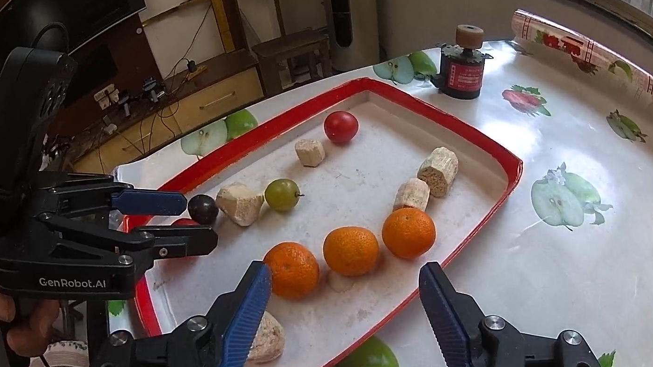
Tapping the green grape located at (281,194) on its right side as the camera sees it: will that move the green grape located at (281,194) away from the cork lid?
Answer: Yes
Trading the positions of the dark plum and the cork lid, which of them, the cork lid or the dark plum, moves to the left?
Answer: The cork lid
With the least rotation, the arm should get the dark plum off the edge of the image. Should the camera yaw left or right?
Answer: Right
